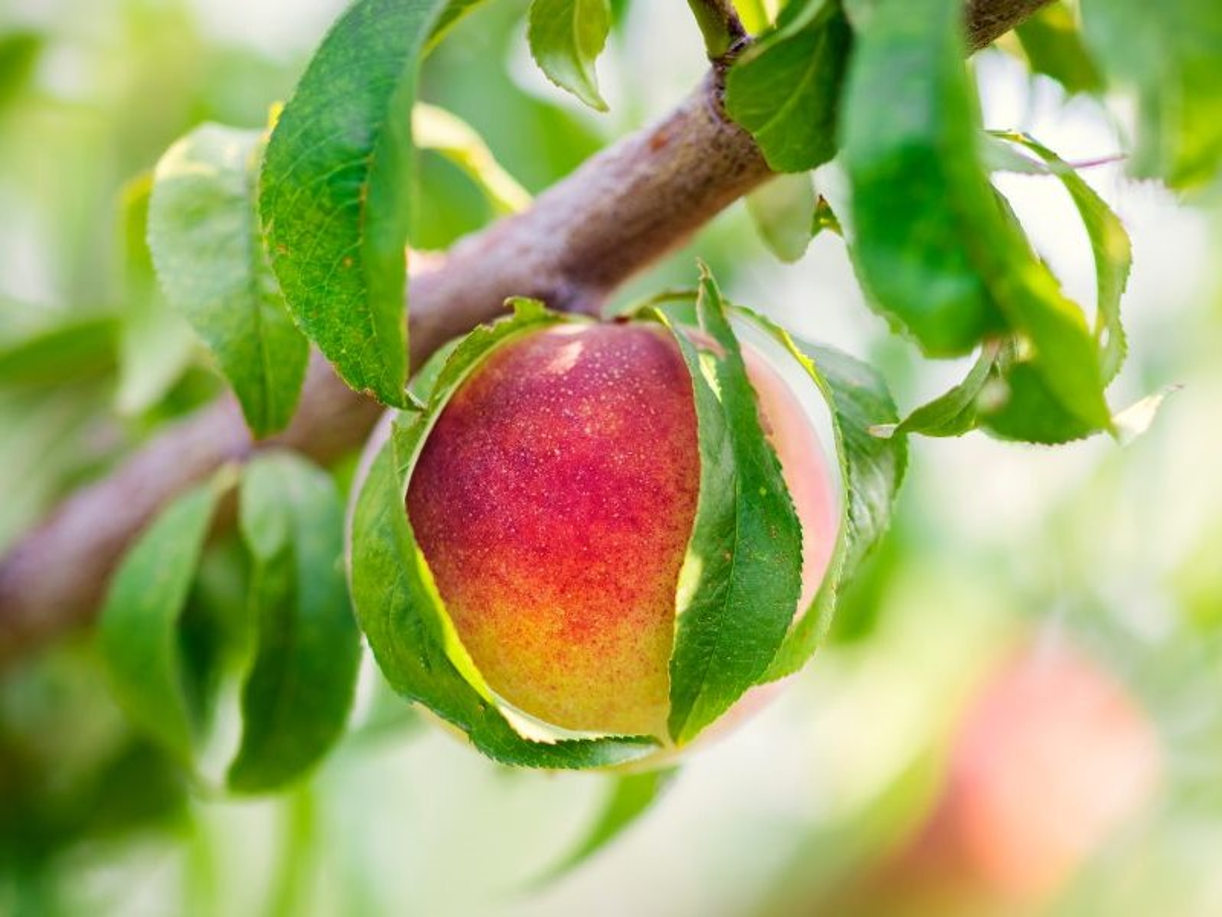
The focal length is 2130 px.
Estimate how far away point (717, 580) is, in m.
0.302
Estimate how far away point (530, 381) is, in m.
0.328
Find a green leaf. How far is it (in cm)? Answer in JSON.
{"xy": [732, 540], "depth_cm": 30.4}
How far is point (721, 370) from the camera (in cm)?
31.9
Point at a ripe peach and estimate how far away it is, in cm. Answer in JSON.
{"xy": [584, 515], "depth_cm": 31.6}
